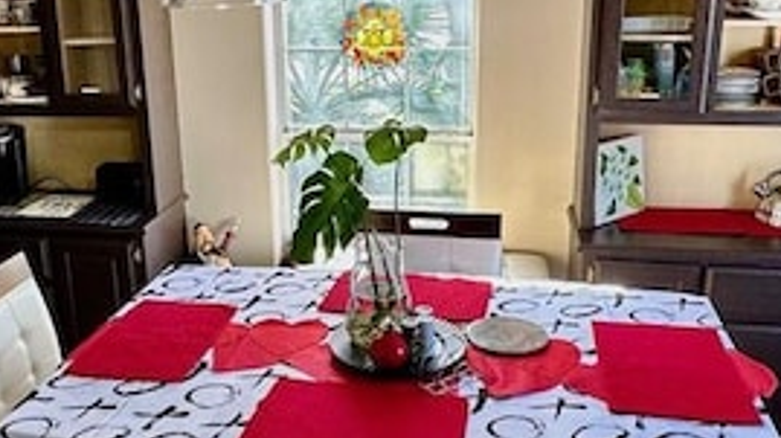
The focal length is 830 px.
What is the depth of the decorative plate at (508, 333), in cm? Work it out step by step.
Endpoints: (467, 332), (549, 341)
Actual size ≈ 20.2 cm
Size in the image = √((549 − 467)² + (341 − 332)²) = 82 px
Distance from the camera = focal length × actual size ÷ size in the image = 830 × 20.2 ÷ 82 = 204.5 cm
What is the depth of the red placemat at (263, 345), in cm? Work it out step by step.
Endpoints: (213, 349), (326, 338)
Actual size ≈ 28.2 cm
Size in the image = √((326 − 213)² + (349 − 338)²) = 114 px
Distance from the camera = focal length × actual size ÷ size in the image = 830 × 28.2 ÷ 114 = 205.3 cm
